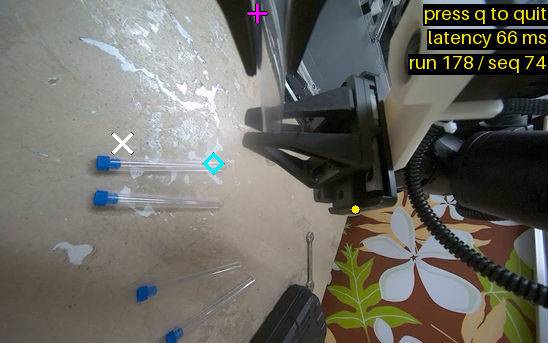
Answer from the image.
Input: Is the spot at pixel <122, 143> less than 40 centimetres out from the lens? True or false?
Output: True
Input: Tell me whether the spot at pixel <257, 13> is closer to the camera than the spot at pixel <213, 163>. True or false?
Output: True
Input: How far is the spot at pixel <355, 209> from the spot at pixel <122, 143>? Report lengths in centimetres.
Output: 27.1
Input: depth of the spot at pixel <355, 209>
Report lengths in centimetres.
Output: 15.1
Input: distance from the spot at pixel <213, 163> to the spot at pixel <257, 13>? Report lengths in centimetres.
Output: 26.7
